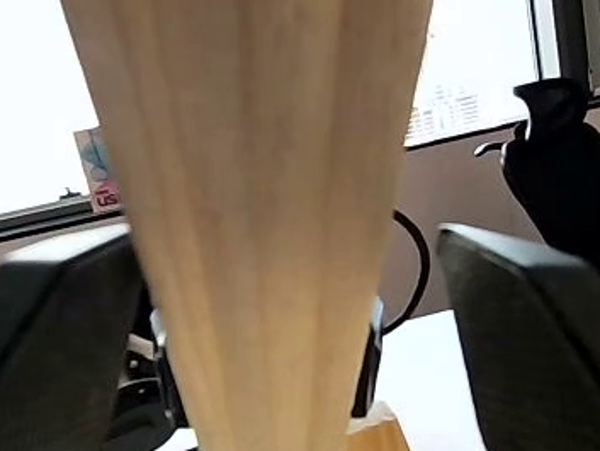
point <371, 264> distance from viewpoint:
80 mm
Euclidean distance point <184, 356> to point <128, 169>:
42 mm
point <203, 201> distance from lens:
69 mm
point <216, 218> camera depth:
71 mm
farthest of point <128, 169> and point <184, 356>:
Point <184, 356>
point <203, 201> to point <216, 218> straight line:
3 mm
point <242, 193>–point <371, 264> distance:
24 mm
